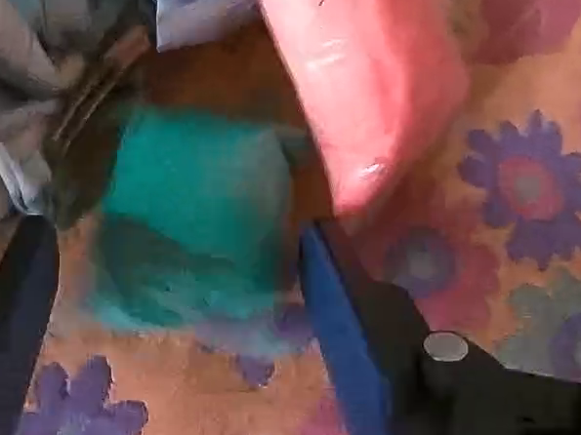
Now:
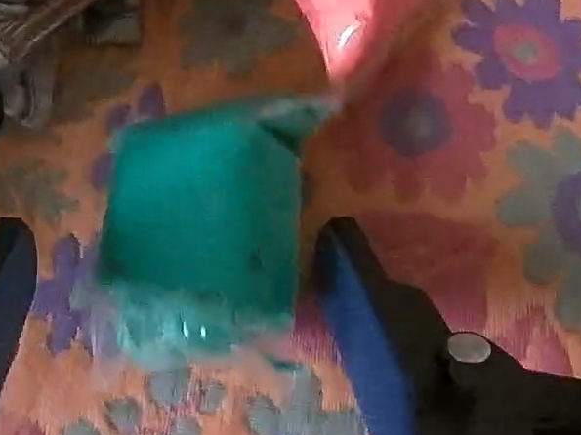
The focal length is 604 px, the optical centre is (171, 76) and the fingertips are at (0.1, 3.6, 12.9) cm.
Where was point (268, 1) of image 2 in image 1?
[273, 116]
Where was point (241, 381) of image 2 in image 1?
out of view
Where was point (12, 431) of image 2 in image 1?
out of view
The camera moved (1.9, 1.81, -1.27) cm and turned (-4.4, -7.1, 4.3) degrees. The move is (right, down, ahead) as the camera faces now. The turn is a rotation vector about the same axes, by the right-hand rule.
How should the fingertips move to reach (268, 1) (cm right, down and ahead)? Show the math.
In image 1: (273, 116)
Lens distortion: small
Without the rotation = (273, 116) rotated by (4.4, 7.1, -4.3) degrees = (353, 59)
Disparity in x = 353 − 268 = 85 px
Pixels from centre = 353 − 171 = 182 px
Depth = (focal length × move right − pixels from centre × move ahead) / disparity = (604 × 1.9 − 182 × (-1.27)) / 85 = (1147.6 − (-231.14)) / 85 = 1378.74 / 85 = 16.2 cm
Right of the camera = (x − centre x) × depth / focal length = (268 − 171) × 16.2 / 604 = 2.6 cm
Down from the camera = (y − centre y) × depth / focal length = (1 − 76) × 16.2 / 604 = -2.0 cm
From the fingertips = (right, down, depth) − fingertips = (2.6, -2.0, 16.2) − (0.1, 3.6, 12.9) = (2.5, -5.6, 3.3) cm
Would the fingertips close on that exact spot? no
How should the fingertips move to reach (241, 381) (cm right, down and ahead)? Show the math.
In image 1: out of view, so can't triangulate
Estimated depth ≈ 11.2 cm
Right of the camera ≈ 1.4 cm
Down from the camera ≈ 6.3 cm
From the fingertips = (right, down, depth) − fingertips = (1.4, 6.3, 11.2) − (0.1, 3.6, 12.9) = (1.3, 2.7, -1.7) cm
Would the fingertips close on that exact spot? no
